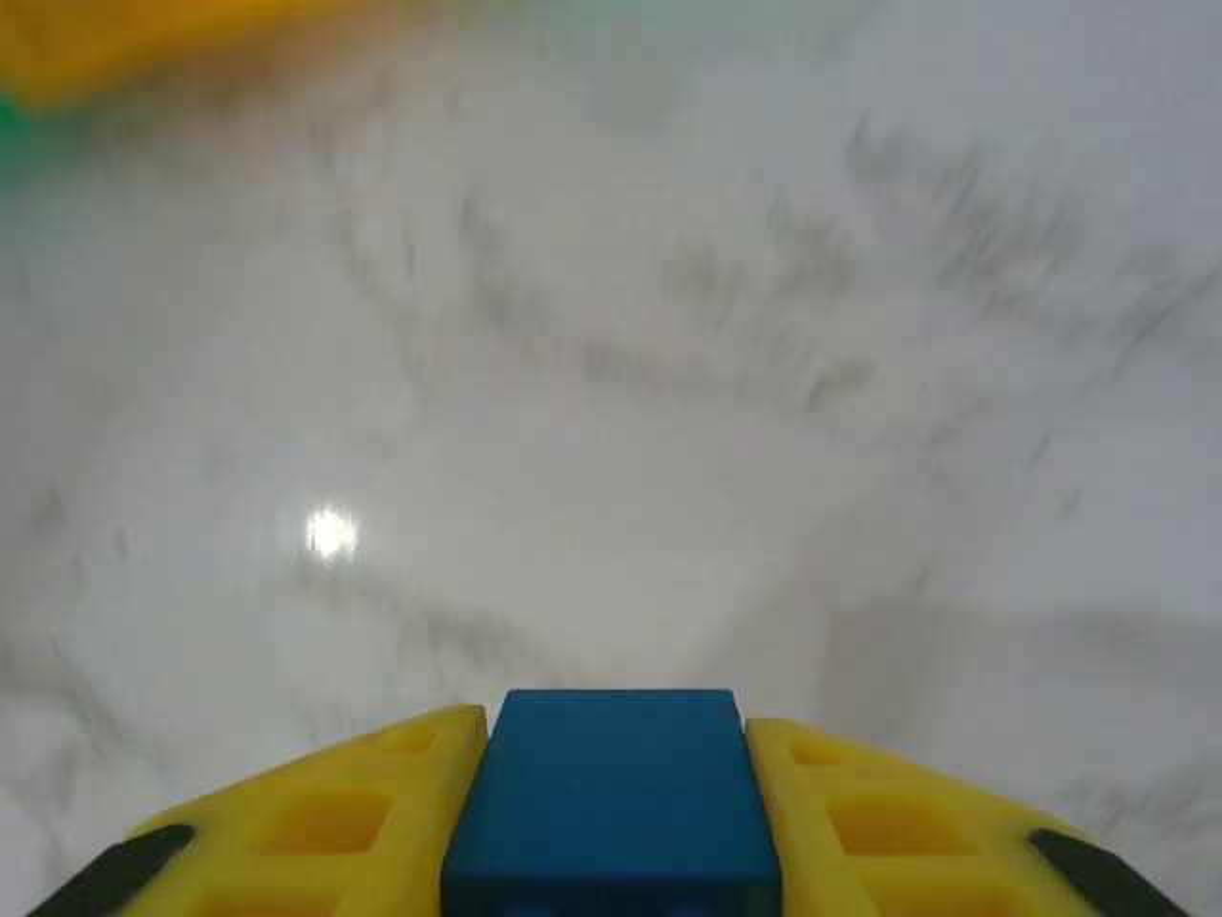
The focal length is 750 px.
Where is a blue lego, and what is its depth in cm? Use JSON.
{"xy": [613, 803], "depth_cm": 8.0}
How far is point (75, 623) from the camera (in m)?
0.214
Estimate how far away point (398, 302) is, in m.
0.204
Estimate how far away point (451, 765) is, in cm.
7.7
